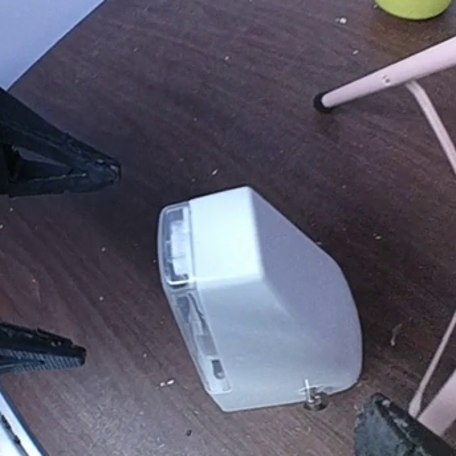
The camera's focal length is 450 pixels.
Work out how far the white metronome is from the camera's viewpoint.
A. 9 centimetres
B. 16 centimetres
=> B
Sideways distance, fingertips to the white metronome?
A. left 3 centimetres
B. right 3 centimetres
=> B
